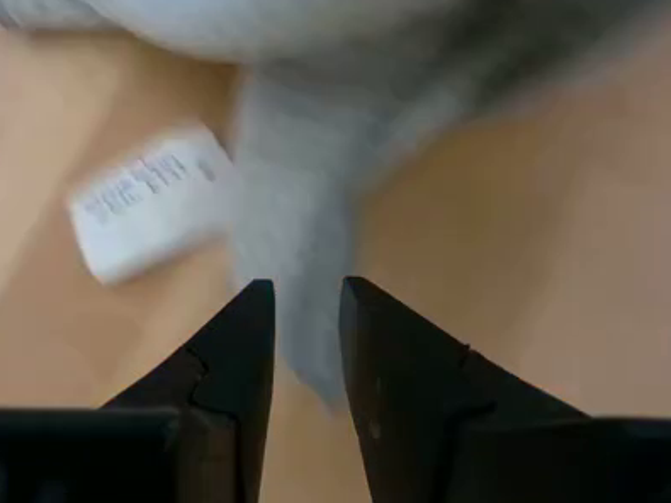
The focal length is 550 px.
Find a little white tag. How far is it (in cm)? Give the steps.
Pixel: (148, 201)
Edges: (77, 239), (233, 165)
Apparent size = √((233 - 77)² + (239 - 165)²) = 173 px
Actual size ≈ 5.2 cm
Depth = focal length · actual size / apparent size = 550 · 5.2 / 173 = 16.5 cm
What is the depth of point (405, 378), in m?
0.070
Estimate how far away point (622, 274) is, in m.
0.140
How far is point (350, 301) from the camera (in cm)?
9.3
